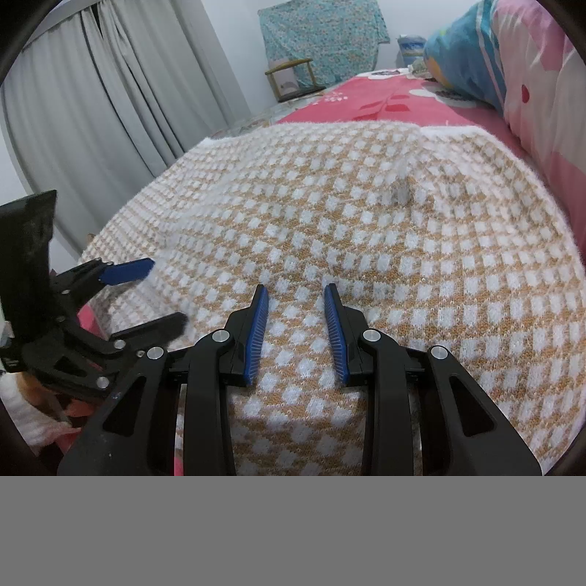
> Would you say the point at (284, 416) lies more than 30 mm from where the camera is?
Yes.
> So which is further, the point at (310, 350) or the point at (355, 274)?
point at (355, 274)
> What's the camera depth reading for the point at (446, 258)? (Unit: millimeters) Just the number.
97
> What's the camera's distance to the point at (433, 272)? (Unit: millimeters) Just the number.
95
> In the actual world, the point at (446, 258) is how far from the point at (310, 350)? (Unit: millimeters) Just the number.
82
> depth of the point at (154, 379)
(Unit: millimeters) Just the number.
53
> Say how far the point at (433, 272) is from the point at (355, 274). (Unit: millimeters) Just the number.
40
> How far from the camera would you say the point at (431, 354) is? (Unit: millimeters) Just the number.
63
